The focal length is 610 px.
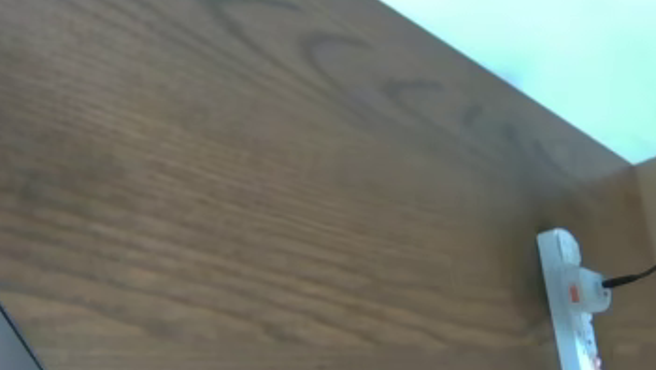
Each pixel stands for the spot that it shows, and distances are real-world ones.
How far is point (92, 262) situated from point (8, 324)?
0.178 ft

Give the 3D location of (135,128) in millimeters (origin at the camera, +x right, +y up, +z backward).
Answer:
(-115, 34, -387)

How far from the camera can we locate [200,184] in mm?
405

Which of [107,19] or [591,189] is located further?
[591,189]

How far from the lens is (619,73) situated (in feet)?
2.636

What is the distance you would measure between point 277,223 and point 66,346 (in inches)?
6.54

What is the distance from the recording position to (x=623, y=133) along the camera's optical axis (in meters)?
0.970

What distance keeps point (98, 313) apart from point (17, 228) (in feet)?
0.189

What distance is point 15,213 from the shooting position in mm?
321

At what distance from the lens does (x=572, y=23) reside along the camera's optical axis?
27.41 inches

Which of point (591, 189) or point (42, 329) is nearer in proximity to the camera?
point (42, 329)

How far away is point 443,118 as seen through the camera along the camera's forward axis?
0.652 meters

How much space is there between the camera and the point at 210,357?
14.37 inches

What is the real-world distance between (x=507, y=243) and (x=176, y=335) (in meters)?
0.419

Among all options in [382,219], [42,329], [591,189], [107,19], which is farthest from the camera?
[591,189]

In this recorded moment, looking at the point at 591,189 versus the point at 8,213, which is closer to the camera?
the point at 8,213

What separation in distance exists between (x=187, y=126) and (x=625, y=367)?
26.88 inches

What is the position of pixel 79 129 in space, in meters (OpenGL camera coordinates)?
(-0.139, 0.030, -0.361)

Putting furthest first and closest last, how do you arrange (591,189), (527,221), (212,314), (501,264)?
(591,189), (527,221), (501,264), (212,314)

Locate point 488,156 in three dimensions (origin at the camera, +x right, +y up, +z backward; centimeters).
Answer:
(18.8, 3.4, -69.9)

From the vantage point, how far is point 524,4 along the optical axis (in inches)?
26.11

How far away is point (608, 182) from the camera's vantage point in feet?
3.164

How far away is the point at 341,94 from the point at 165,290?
25.2 centimetres
